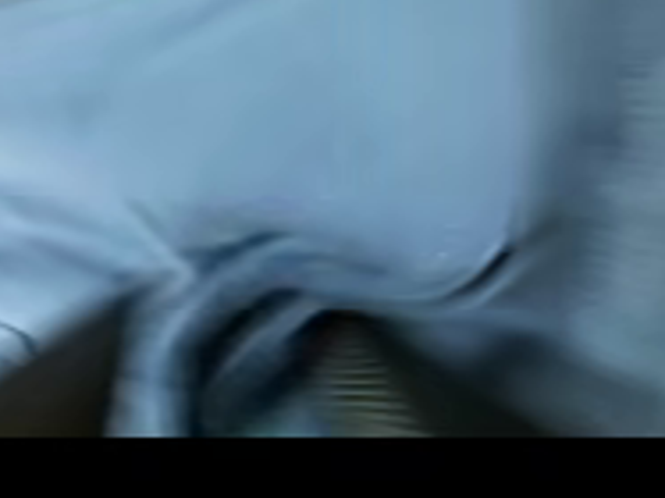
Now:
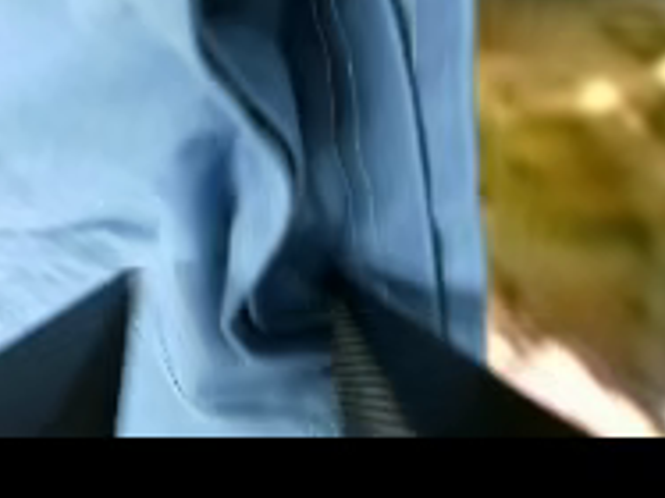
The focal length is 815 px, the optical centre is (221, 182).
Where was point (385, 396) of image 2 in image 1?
on the gripper
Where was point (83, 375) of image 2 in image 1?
on the gripper
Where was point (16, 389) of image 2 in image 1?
on the gripper
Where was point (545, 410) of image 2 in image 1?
on the gripper
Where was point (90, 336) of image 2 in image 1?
on the gripper
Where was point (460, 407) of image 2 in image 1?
on the gripper
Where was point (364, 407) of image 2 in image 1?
on the gripper
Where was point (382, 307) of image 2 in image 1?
on the gripper
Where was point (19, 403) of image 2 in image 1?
on the gripper
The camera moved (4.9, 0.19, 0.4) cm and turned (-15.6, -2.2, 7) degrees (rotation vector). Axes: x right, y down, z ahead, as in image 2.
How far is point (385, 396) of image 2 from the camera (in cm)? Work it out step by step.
Same point in image 1: it moves with the camera, so can't triangulate
Depth by eye ≈ 14.5 cm
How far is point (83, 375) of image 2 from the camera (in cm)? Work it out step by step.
Same point in image 1: it moves with the camera, so can't triangulate
Depth by eye ≈ 14.5 cm
